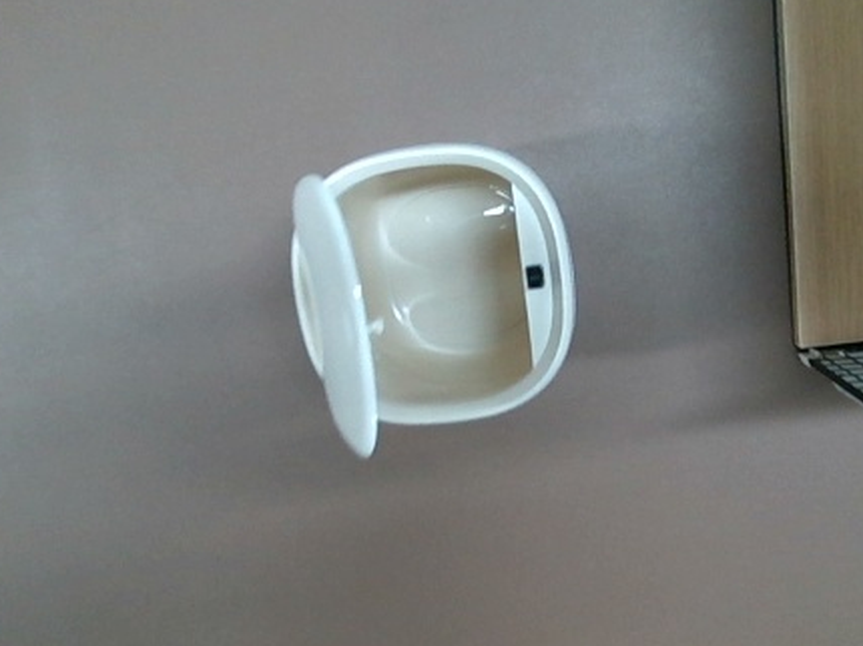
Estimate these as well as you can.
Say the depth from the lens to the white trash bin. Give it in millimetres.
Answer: 497 mm.
